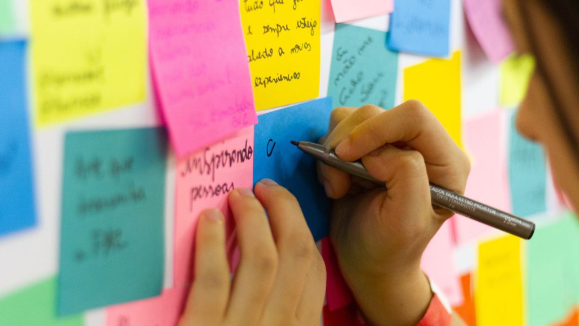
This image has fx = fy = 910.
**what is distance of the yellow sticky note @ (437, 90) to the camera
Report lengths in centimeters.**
Close to 59.0 centimeters.

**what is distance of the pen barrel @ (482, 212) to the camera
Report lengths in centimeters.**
Close to 48.6 centimeters.

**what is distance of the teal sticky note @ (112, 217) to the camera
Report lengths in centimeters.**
Close to 40.3 centimeters.

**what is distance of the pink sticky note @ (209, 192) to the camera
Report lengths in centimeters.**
Close to 44.0 centimeters.

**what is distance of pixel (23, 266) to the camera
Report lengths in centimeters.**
Close to 37.8 centimeters.

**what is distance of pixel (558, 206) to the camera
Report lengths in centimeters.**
Close to 72.4 centimeters.

